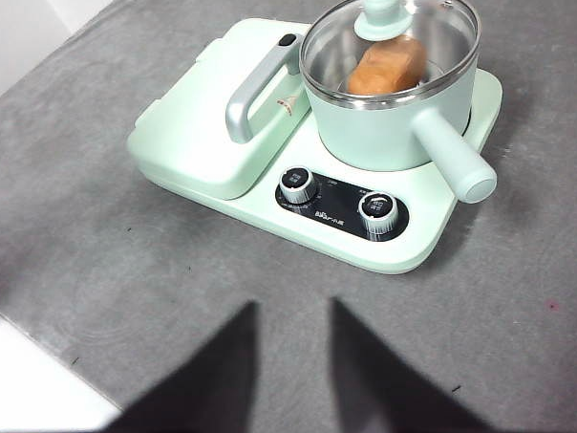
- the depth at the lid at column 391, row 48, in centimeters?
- Around 37.9 cm.
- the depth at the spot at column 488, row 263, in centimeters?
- Around 39.2 cm.
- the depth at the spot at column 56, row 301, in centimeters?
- Around 48.9 cm.
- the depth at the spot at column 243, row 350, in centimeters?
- Around 9.5 cm.
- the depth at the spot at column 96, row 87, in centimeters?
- Around 73.4 cm.
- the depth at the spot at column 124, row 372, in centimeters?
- Around 42.0 cm.
